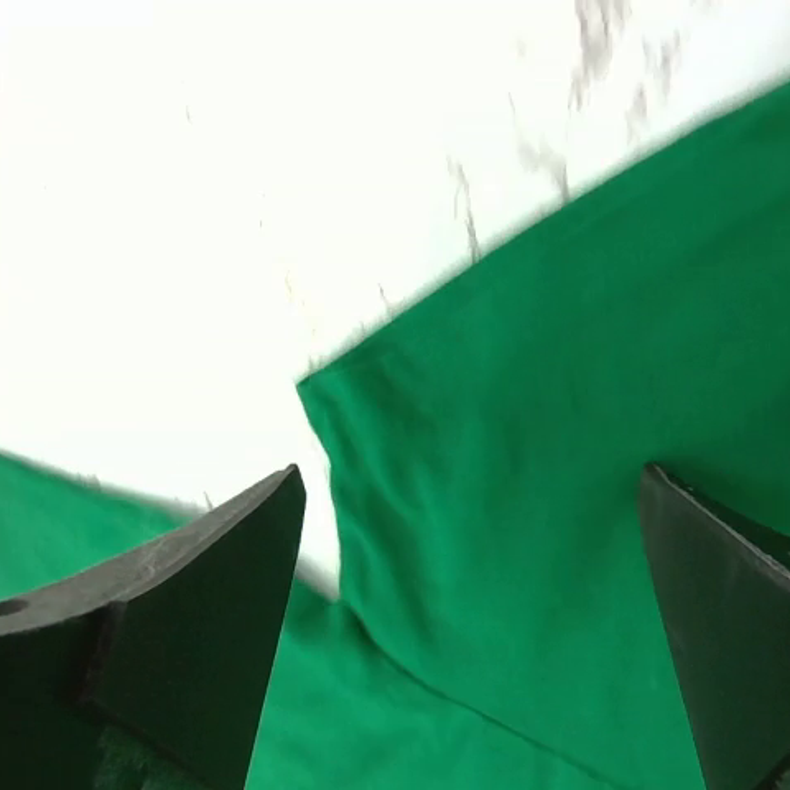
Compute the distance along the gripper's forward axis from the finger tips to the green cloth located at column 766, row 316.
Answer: Approximately 1.7 cm.
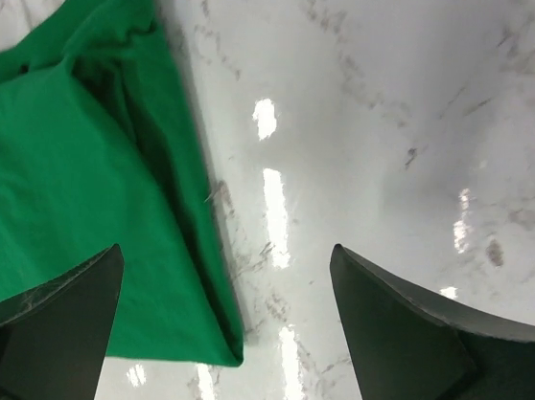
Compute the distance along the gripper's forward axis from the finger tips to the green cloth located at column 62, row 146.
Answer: Approximately 7.2 cm.
